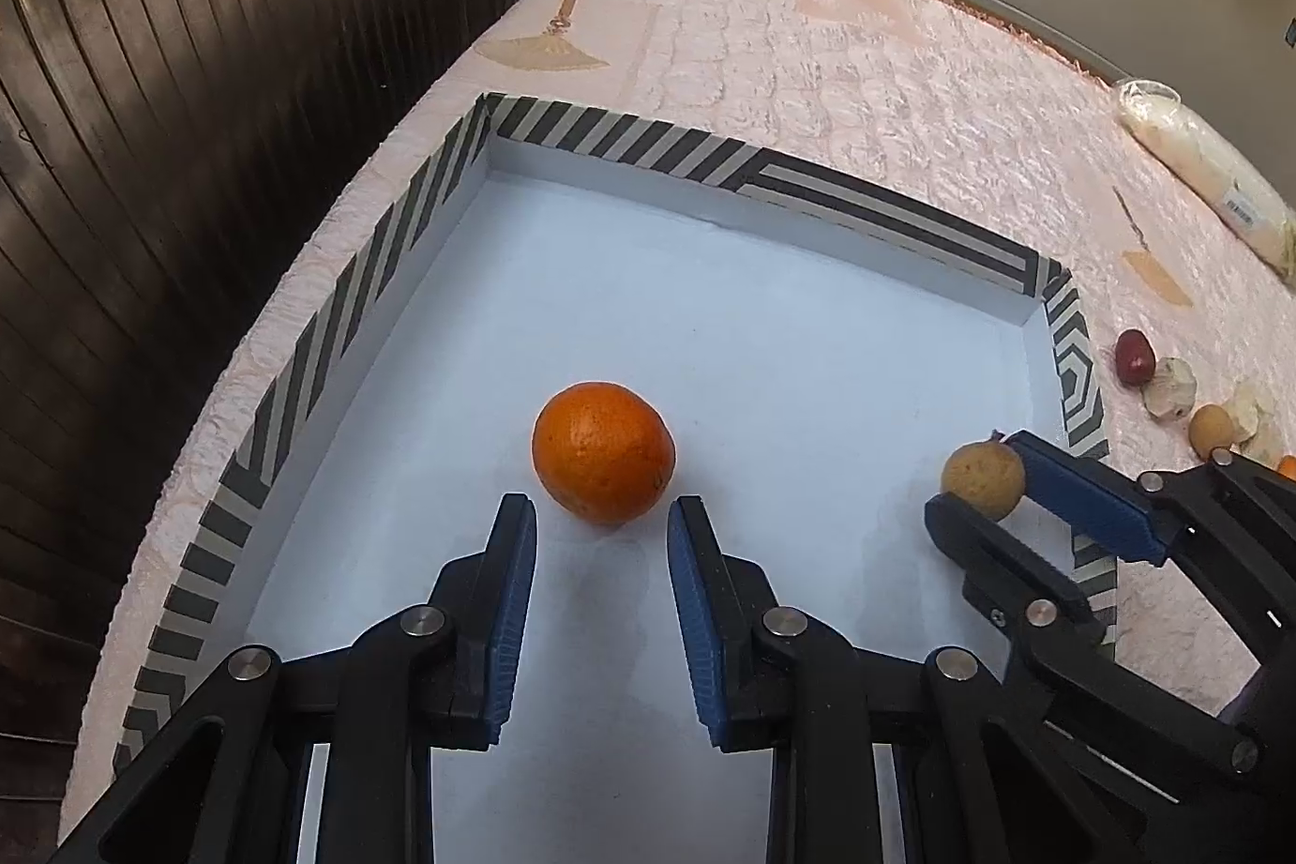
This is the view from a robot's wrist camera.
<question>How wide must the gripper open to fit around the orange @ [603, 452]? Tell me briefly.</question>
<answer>About 3.2 cm.</answer>
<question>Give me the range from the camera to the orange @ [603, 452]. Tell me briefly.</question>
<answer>About 11.8 cm from the camera.</answer>
